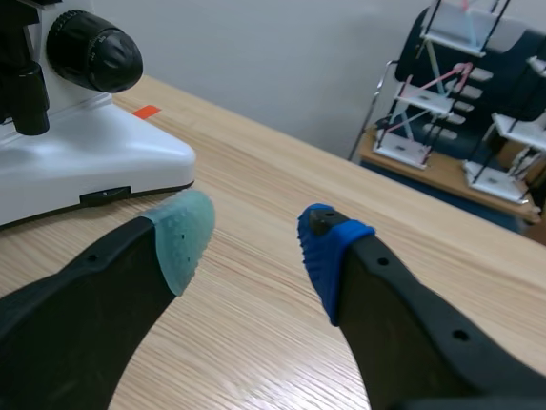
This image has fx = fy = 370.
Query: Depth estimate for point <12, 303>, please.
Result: Roughly 2.3 inches.
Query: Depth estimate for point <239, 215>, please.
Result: Roughly 14.8 inches.
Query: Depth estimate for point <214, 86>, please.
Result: Roughly 54.2 inches.
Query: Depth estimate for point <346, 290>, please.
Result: Roughly 3.3 inches.
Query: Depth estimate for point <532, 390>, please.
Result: Roughly 1.7 inches.
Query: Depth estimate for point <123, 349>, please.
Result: Roughly 3.2 inches.
